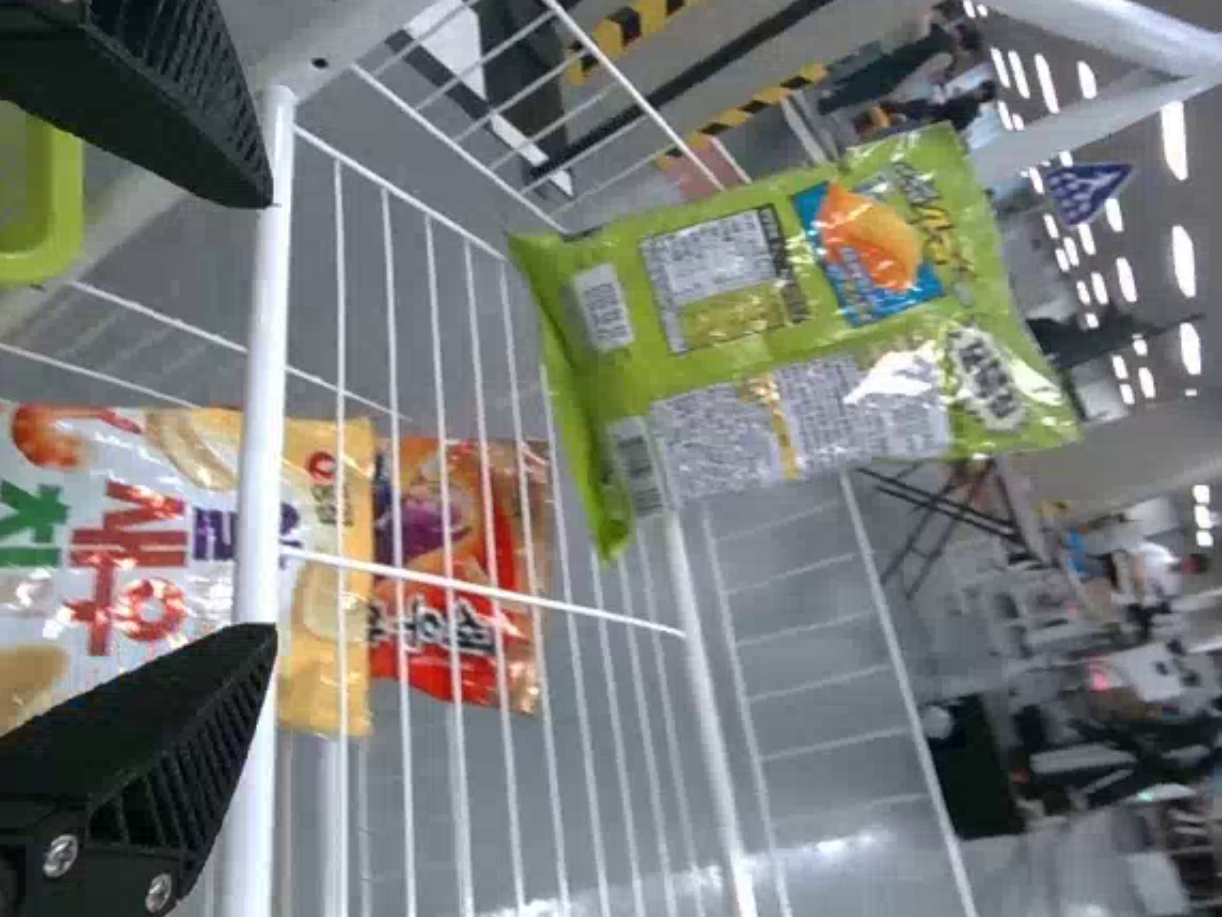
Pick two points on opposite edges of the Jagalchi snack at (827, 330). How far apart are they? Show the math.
Actual span ≈ 22.2 cm
Endpoints: (555, 403), (1007, 282)
Apparent span = sqrt((1007 - 555)^2 + (403 - 282)^2) = 468 px
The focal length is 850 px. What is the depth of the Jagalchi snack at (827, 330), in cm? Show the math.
Depth = focal length * actual span / apparent span = 850 * 22.2 / 468 = 40.3 cm
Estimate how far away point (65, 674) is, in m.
0.365
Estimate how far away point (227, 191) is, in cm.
16.3
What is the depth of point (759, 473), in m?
0.368
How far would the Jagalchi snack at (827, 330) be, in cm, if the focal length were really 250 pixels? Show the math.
Depth = focal length * actual span / apparent span = 250 * 22.2 / 468 = 11.9 cm
